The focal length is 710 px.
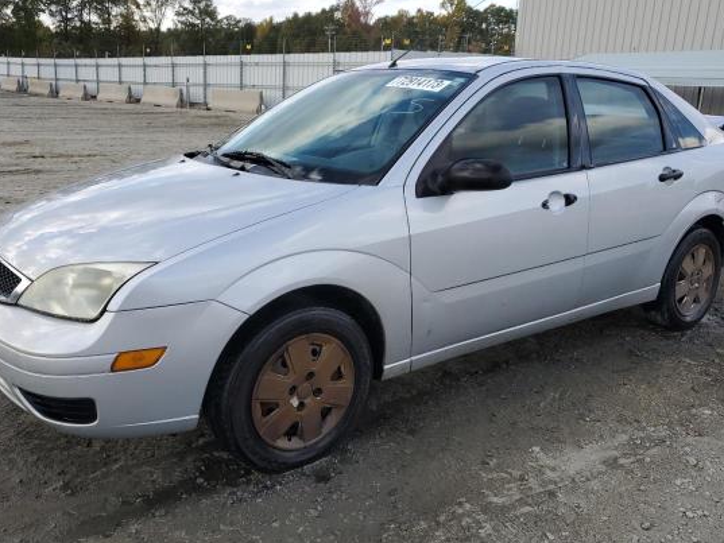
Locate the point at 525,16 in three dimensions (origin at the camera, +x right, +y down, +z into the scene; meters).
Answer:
(6.93, -10.83, 30.08)

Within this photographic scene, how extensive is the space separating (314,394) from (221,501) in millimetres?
557

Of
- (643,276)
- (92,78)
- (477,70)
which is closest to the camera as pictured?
(477,70)

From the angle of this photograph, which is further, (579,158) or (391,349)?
(579,158)

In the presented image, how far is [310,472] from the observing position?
2.99m

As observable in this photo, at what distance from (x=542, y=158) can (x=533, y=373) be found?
123cm

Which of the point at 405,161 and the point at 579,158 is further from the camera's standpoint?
the point at 579,158

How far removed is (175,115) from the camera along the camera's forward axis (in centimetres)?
2641

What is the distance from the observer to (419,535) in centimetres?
260

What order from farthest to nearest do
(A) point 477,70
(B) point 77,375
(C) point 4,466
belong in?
(A) point 477,70 → (C) point 4,466 → (B) point 77,375

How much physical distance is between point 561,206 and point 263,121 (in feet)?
5.64

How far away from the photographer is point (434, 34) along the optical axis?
35.3 metres

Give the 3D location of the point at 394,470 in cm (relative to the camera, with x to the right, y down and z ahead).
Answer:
(14, 85, 301)

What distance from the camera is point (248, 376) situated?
268cm

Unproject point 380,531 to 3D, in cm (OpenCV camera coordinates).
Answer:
(7, 97, 262)

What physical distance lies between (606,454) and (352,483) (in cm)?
117

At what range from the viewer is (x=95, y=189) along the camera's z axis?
10.8ft

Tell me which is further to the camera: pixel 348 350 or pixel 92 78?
pixel 92 78

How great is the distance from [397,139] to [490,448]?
4.84ft

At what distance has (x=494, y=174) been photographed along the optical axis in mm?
3041

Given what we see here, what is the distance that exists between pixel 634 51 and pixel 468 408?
25.3 meters

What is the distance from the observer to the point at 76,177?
34.1ft

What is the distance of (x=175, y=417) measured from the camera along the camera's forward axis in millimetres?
2606
